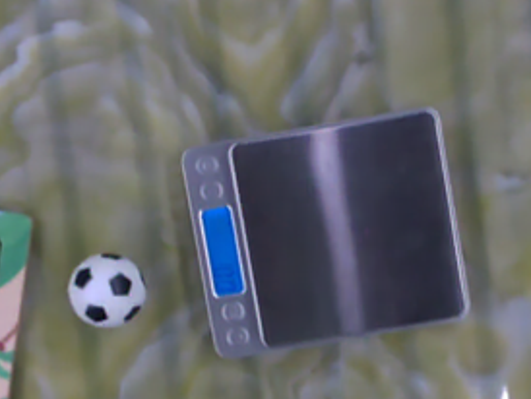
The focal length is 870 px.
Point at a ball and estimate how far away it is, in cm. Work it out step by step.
Position in the image: (105, 283)
Edge pixels: (68, 290), (146, 290)
Size in the image = 146 − 68 = 78 px
Real size ≈ 3.5 cm
Distance = focal length × real size / size in the image = 870 × 3.5 / 78 = 39.0 cm
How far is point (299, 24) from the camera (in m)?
0.426
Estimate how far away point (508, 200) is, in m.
0.430
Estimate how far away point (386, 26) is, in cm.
42.5
